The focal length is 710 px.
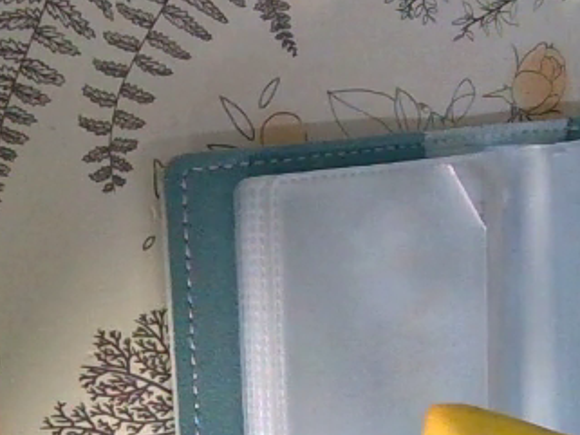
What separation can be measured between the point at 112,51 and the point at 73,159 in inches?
0.80

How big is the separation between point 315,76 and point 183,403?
6.8cm

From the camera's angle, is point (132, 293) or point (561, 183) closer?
point (132, 293)

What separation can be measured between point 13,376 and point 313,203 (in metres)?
0.061

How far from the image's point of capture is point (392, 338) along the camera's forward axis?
146mm

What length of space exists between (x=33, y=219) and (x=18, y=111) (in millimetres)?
18

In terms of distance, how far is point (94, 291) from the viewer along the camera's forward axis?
0.401ft

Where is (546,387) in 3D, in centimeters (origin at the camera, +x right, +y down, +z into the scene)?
(5.8, 3.9, 17.2)

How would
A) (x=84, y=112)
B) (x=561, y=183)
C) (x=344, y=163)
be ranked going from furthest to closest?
(x=561, y=183), (x=344, y=163), (x=84, y=112)

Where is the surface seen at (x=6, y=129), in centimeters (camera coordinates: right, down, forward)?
(-4.7, -1.5, 11.1)

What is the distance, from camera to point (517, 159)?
156mm

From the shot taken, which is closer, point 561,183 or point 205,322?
point 205,322

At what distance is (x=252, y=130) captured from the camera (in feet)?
0.445

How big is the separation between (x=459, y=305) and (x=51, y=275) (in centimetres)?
8.5

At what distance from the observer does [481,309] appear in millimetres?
158

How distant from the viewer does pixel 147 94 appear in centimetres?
12.3

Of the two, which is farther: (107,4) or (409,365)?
(409,365)

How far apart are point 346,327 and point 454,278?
0.028m

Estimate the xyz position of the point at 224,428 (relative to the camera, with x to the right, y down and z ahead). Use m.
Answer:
(-0.013, 0.040, 0.134)

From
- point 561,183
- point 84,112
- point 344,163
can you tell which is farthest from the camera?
point 561,183

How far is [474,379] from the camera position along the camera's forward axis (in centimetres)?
15.9

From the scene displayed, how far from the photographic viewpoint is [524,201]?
0.160 m

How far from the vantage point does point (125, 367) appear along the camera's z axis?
0.127 metres
